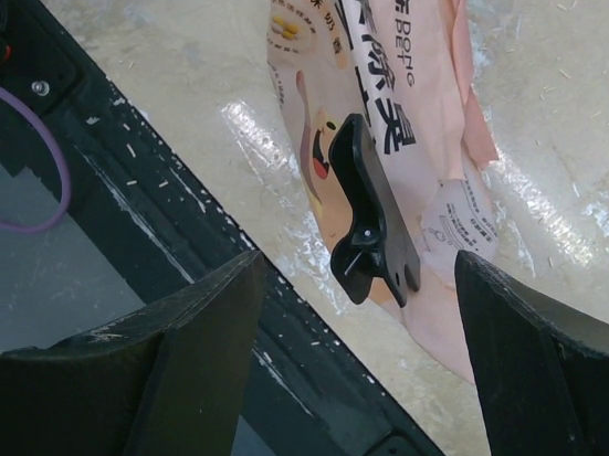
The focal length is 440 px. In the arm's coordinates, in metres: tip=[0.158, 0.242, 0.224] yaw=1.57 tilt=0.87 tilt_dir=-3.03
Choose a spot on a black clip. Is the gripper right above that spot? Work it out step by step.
Black clip: pixel (377, 248)
Going straight down, the gripper lands at: (364, 255)
Error right in the picture ≈ 0.005 m
Error up in the picture ≈ 0.003 m
Picture right, in the arm's axes = (cos(yaw), sin(yaw)) = (cos(1.57), sin(1.57)) = (0.001, 1.000)
Picture up, in the arm's axes = (-sin(yaw), cos(yaw)) = (-1.000, 0.001)
Move = error right · picture right + error up · picture up = 0.005 · (0.001, 1.000) + 0.003 · (-1.000, 0.001) = (-0.003, 0.005) m
Target = tip + move = (0.158, 0.242) + (-0.003, 0.005) = (0.155, 0.247) m
Distance to move = √((-0.003)² + 0.005²) = 0.006 m
Lined up (within 0.02 m)? 0.006 < 0.02, so yes
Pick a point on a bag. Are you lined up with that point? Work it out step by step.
Bag: pixel (369, 33)
Going straight down, the gripper lands at: (364, 255)
Error right in the picture ≈ 0.001 m
Error up in the picture ≈ 0.088 m
Picture right, in the arm's axes = (cos(yaw), sin(yaw)) = (cos(1.57), sin(1.57)) = (0.001, 1.000)
Picture up, in the arm's axes = (-sin(yaw), cos(yaw)) = (-1.000, 0.001)
Move = error right · picture right + error up · picture up = 0.001 · (0.001, 1.000) + 0.088 · (-1.000, 0.001) = (-0.088, 0.001) m
Target = tip + move = (0.158, 0.242) + (-0.088, 0.001) = (0.070, 0.243) m
Distance to move = √((-0.088)² + 0.001²) = 0.088 m
Lined up (within 0.02 m)? 0.088 ≥ 0.02, so no
